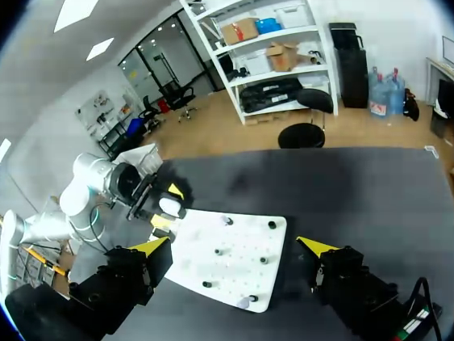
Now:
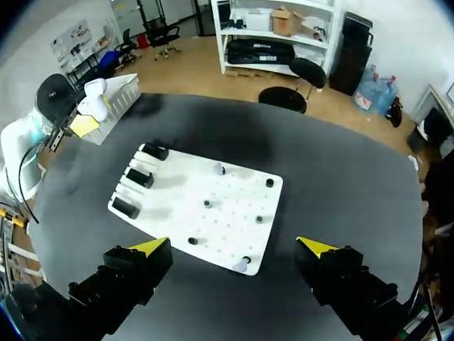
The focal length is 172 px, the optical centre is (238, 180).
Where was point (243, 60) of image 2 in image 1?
[257, 106]
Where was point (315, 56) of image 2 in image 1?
[321, 80]
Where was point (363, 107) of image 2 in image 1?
[380, 115]
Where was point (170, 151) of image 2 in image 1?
[187, 210]
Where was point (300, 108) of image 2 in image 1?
[319, 140]
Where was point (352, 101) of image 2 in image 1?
[369, 112]
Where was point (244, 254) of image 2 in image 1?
[252, 292]
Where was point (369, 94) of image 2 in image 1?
[381, 98]
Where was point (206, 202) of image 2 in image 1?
[216, 251]
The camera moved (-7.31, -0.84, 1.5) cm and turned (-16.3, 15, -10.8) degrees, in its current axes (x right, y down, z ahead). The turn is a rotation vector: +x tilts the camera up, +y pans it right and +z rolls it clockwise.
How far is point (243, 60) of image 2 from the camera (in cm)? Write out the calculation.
Same point in image 1: (257, 106)
Lens distortion: too large to triangulate
Depth by eye: about 156.1 cm
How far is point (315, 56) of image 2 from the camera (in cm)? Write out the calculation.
Same point in image 1: (321, 80)
Lens distortion: too large to triangulate
Depth by eye: about 132.9 cm
